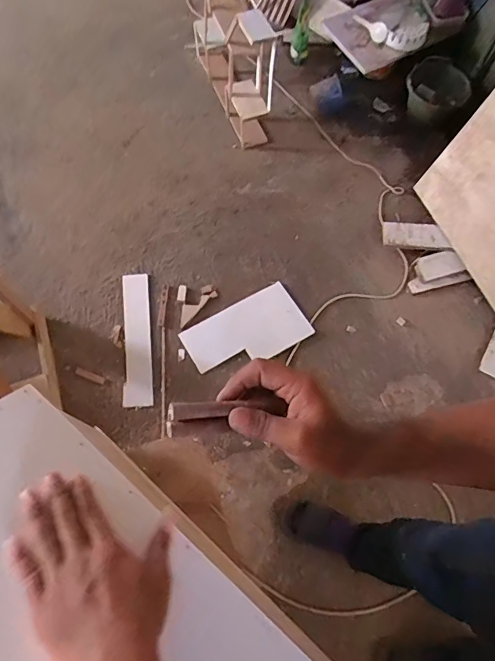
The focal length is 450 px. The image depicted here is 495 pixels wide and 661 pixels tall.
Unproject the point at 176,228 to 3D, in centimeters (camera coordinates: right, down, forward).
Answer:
(-27.8, -40.1, 175.8)

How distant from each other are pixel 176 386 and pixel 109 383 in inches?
8.63

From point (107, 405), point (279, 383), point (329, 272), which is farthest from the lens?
point (329, 272)

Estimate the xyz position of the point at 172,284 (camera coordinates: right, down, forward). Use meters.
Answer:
(-0.263, -0.163, 1.568)

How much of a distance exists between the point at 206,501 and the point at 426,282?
3.303 ft

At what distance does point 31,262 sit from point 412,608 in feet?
5.185

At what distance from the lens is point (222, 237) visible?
171.4cm

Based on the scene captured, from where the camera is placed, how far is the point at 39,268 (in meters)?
1.591

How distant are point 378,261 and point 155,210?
0.898m

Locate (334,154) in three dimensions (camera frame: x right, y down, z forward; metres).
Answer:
(0.346, -0.701, 1.785)

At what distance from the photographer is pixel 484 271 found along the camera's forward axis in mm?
1421

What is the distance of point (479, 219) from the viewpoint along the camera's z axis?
137.6cm

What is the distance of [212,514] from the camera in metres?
1.285

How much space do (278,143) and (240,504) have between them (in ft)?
4.340

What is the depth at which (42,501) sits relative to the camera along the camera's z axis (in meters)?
0.419

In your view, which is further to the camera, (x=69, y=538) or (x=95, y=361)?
(x=95, y=361)

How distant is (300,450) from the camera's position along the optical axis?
37.2 cm

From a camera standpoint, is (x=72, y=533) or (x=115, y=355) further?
(x=115, y=355)

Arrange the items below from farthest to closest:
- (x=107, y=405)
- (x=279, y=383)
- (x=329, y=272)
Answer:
(x=329, y=272) > (x=107, y=405) > (x=279, y=383)

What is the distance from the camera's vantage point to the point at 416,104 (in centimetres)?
170.9

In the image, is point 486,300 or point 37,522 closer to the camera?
point 37,522

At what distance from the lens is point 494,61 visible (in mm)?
1545

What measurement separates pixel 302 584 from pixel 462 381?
30.10 inches
